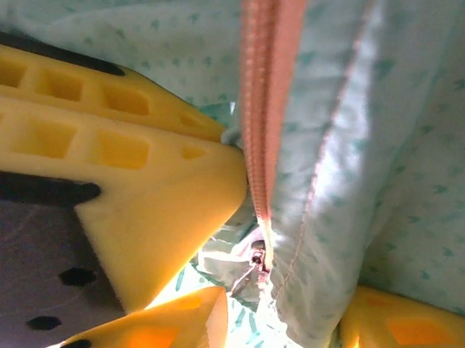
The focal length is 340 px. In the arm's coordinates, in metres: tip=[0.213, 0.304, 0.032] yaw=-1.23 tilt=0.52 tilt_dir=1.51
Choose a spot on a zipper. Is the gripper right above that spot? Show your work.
Zipper: at (264, 24)
Spot straight below the gripper: (283, 301)
Error right in the picture ~ 0.010 m, after correcting for the viewing angle (in raw pixels, the point is left of the landing spot)
Error up in the picture ~ 0.067 m
Picture right, in the arm's axes = (cos(yaw), sin(yaw)) = (cos(-1.23), sin(-1.23)) = (0.334, -0.942)
Picture up, in the arm's axes = (-sin(yaw), cos(yaw)) = (0.942, 0.334)
Move = error right * picture right + error up * picture up = 0.010 * (0.334, -0.942) + 0.067 * (0.942, 0.334) = (0.066, 0.013) m
Target = tip + move = (0.213, 0.304) + (0.066, 0.013) = (0.279, 0.317) m
Length of the move = sqrt(0.066**2 + 0.013**2) = 0.067 m
Lined up (within 0.02 m)? 0.067 >= 0.02, so no
